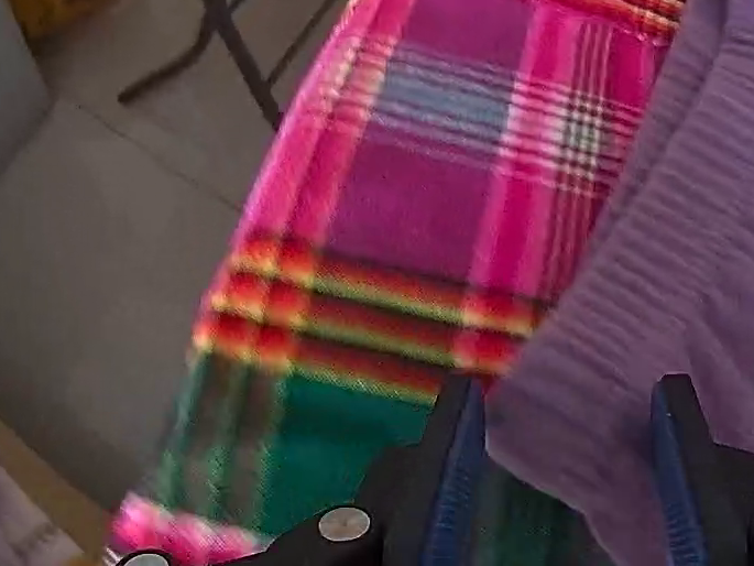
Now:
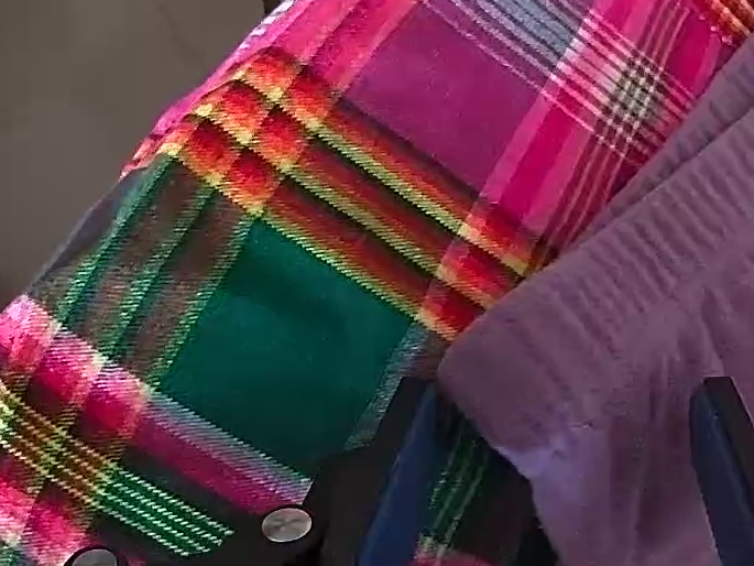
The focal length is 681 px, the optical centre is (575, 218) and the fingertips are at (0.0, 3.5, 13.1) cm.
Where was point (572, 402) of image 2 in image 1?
[594, 439]
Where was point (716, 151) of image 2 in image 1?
[670, 158]
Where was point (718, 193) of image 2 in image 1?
[684, 197]
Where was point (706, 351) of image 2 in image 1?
[715, 351]
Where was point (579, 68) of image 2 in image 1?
[523, 132]
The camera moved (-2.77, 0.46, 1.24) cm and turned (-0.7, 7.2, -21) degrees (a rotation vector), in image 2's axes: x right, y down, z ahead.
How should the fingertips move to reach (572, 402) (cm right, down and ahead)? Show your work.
Match in image 1: (594, 439)
Lens distortion: small
Corrected for the turn = (594, 439) rotated by (0.7, -7.2, 21) degrees = (430, 409)
Parallax in x = 430 − 572 = -142 px
Pixels from centre = 430 − 575 = -145 px
Depth = (focal length × move right − pixels from centre × move ahead) / parallax = (681 × (-2.77) − (-145) × 1.24) / (-142) = (-1886.37 − (-179.8)) / (-142) = -1706.57 / (-142) = 12.0 cm
Right of the camera = (x − centre x) × depth / focal length = (572 − 575) × 12.0 / 681 = -0.1 cm
Down from the camera = (y − centre y) × depth / focal length = (402 − 218) × 12.0 / 681 = 3.2 cm
From the fingertips = (right, down, depth) − fingertips = (-0.1, 3.2, 12.0) − (0.0, 3.5, 13.1) = (-0.1, -0.3, -1.1) cm
Between the fingers? yes
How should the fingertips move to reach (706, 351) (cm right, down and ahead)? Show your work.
Match in image 1: (715, 351)
Lens distortion: small
Corrected for the turn = (715, 351) rotated by (0.7, -7.2, 21) degrees = (575, 366)
Parallax in x = 575 − 706 = -131 px
Pixels from centre = 575 − 575 = 0 px
Depth = (focal length × move right − pixels from centre × move ahead) / parallax = (681 × (-2.77) − 0 × 1.24) / (-131) = (-1886.37 − 0) / (-131) = -1886.37 / (-131) = 14.4 cm
Right of the camera = (x − centre x) × depth / focal length = (706 − 575) × 14.4 / 681 = 2.8 cm
Down from the camera = (y − centre y) × depth / focal length = (351 − 218) × 14.4 / 681 = 2.8 cm
From the fingertips = (right, down, depth) − fingertips = (2.8, 2.8, 14.4) − (0.0, 3.5, 13.1) = (2.8, -0.7, 1.3) cm
Between the fingers? maybe
